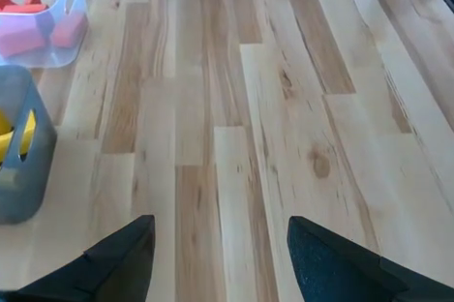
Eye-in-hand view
Q: You're looking through the wrist camera. How would you move to aim straight at the red block @ (16,37)? Measure in mm.
A: Left 235 mm and up 87 mm.
Q: Quick check: fingertips to the red block @ (16,37), along the approach axis, how far? Measure in mm.
A: 320 mm.
